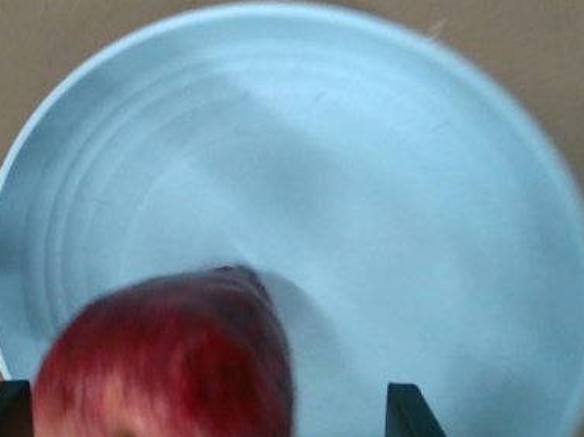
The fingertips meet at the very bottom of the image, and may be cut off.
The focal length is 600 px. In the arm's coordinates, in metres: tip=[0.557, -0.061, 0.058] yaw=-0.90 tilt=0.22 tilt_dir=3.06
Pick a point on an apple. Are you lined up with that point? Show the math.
Apple: pixel (168, 431)
Where the gripper would land: (208, 418)
Offset right in the picture: about -0.006 m
Offset up in the picture: about 0.009 m (as if seen from straight overhead; perspective puts the point's pixel below the landing spot)
Picture right, in the arm's axes = (cos(yaw), sin(yaw)) = (cos(-0.90), sin(-0.90)) = (0.622, -0.783)
Picture up, in the arm's axes = (-sin(yaw), cos(yaw)) = (0.783, 0.622)
Move = offset right * picture right + offset up * picture up = -0.006 * (0.622, -0.783) + 0.009 * (0.783, 0.622) = (0.003, 0.010) m
Goal = tip + move = (0.557, -0.061) + (0.003, 0.010) = (0.560, -0.051) m
Distance to move = sqrt(0.003^2 + 0.010^2) = 0.010 m
Lined up (within 0.02 m)? 0.010 < 0.02, so yes
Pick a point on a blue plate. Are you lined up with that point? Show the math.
Blue plate: pixel (366, 200)
Where the gripper would land: (208, 418)
Offset right in the picture: about 0.043 m
Offset up in the picture: about 0.048 m
Picture right, in the arm's axes = (cos(yaw), sin(yaw)) = (cos(-0.90), sin(-0.90)) = (0.622, -0.783)
Picture up, in the arm's axes = (-sin(yaw), cos(yaw)) = (0.783, 0.622)
Move = offset right * picture right + offset up * picture up = 0.043 * (0.622, -0.783) + 0.048 * (0.783, 0.622) = (0.064, -0.004) m
Goal = tip + move = (0.557, -0.061) + (0.064, -0.004) = (0.621, -0.065) m
Distance to move = sqrt(0.064^2 + (-0.004)^2) = 0.064 m
Lined up (within 0.02 m)? 0.064 >= 0.02, so no
